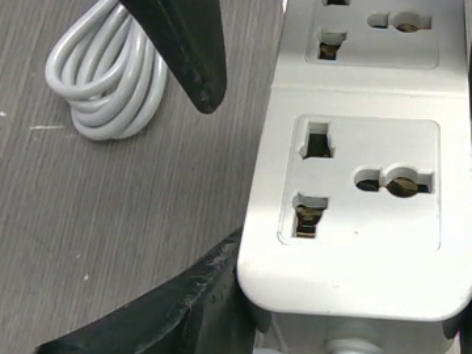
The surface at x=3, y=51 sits 34 cm from the camera.
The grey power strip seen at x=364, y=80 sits 13 cm from the camera.
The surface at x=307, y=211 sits 12 cm from the camera.
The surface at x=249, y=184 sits 30 cm from the camera.
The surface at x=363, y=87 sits 13 cm from the camera.
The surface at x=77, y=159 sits 31 cm from the camera.
